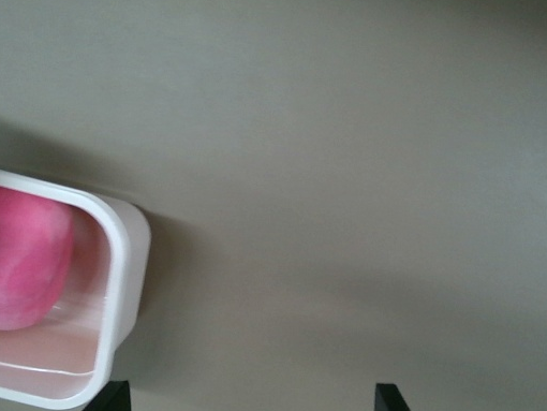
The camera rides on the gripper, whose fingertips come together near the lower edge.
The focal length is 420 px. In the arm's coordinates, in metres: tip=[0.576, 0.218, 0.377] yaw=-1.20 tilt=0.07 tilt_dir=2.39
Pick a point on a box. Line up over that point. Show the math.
Box: at (52, 364)
Going straight down, the gripper lands at: (292, 246)
Gap right in the picture: about -0.291 m
Gap up in the picture: about -0.134 m
Picture right, in the arm's axes = (cos(yaw), sin(yaw)) = (cos(-1.20), sin(-1.20)) = (0.362, -0.932)
Picture up, in the arm's axes = (-sin(yaw), cos(yaw)) = (0.932, 0.362)
Move = gap right * picture right + gap up * picture up = -0.291 * (0.362, -0.932) + (-0.134) * (0.932, 0.362) = (-0.230, 0.223) m
Target = tip + move = (0.576, 0.218) + (-0.230, 0.223) = (0.346, 0.441) m
Distance to move = sqrt((-0.230)^2 + 0.223^2) = 0.320 m
Lined up before moving (within 0.02 m)? 0.320 >= 0.02, so no
